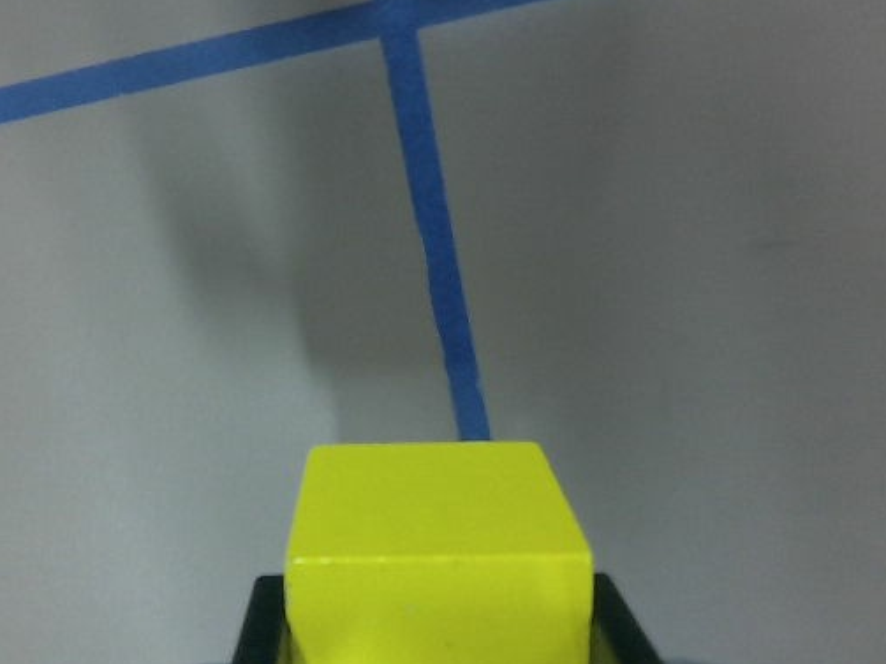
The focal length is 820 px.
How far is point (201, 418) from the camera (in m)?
0.254
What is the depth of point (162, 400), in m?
0.253
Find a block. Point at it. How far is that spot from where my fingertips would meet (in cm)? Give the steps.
Where the fingertips would meet: pixel (430, 618), depth ~ 16.0 cm
Block: pixel (439, 569), depth ~ 13.1 cm
Ahead = object depth - fingertip depth = 13.1 - 16.0 = -2.9 cm
Right of the fingertips ~ -0.1 cm
Down from the fingertips ~ -1.8 cm
Distance = sqrt(ahead**2 + right**2 + down**2) = sqrt((-2.9)**2 + (-0.1)**2 + (-1.8)**2) = 3.4 cm
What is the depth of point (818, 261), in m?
0.236
